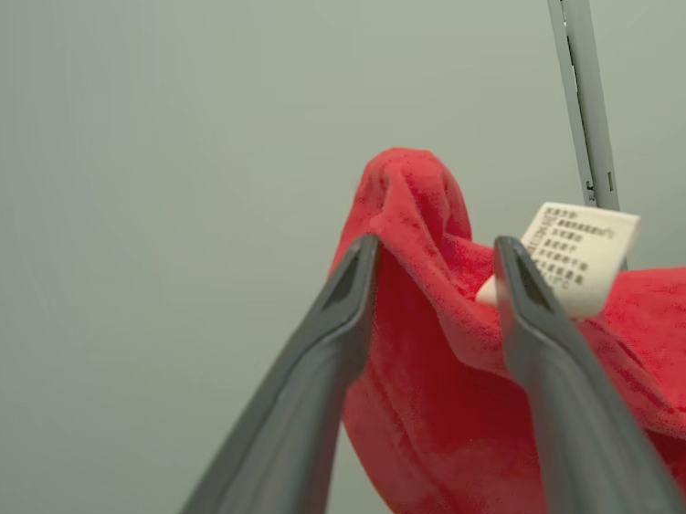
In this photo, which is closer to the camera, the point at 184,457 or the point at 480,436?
the point at 480,436

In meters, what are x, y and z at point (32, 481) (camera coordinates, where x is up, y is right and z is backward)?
(-0.223, -0.306, -0.498)

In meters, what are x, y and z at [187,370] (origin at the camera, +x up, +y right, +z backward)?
(-0.123, -0.166, -0.528)

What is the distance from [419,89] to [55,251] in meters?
0.44

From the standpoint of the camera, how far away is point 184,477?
0.55m

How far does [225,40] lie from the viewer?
0.48 metres

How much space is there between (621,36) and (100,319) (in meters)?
0.85

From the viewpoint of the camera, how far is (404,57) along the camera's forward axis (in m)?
0.54

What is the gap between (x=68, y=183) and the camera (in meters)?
0.46

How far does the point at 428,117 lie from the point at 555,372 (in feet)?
1.80

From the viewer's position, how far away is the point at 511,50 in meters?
0.59

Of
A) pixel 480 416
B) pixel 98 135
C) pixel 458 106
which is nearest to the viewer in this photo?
pixel 480 416

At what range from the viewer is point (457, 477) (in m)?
0.14

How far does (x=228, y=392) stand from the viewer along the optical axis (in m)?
0.55

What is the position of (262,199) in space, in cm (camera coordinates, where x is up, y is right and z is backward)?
(6.6, -8.8, -52.0)

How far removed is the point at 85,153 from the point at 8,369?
0.22 m

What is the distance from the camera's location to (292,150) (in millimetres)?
520

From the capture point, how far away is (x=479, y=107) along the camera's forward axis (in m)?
0.59

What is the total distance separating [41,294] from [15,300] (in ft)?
0.07

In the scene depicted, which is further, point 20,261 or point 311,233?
point 311,233

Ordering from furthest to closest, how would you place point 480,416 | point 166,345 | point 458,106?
point 458,106, point 166,345, point 480,416

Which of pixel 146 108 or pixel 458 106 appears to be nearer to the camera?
pixel 146 108

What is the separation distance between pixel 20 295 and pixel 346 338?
0.48m
